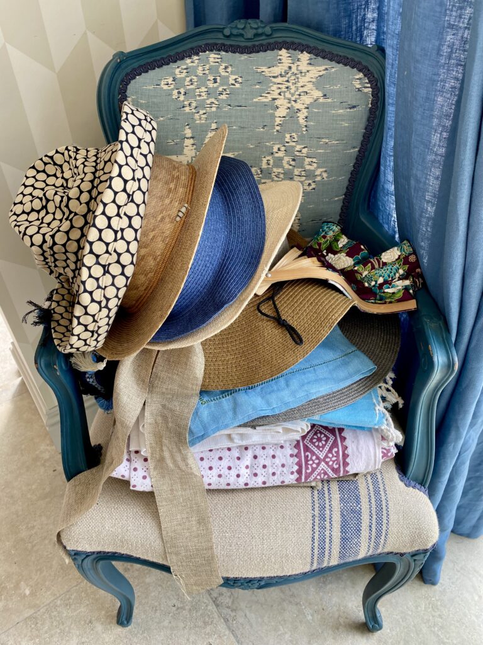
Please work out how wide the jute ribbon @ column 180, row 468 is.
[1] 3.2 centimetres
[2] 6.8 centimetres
2
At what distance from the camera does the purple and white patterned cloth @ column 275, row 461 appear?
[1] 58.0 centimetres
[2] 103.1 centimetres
2
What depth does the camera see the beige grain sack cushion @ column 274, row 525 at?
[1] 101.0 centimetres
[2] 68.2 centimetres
1
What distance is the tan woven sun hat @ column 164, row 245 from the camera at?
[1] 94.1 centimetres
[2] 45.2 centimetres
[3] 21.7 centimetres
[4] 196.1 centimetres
1
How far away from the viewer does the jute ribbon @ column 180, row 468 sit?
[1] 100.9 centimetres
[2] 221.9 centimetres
1
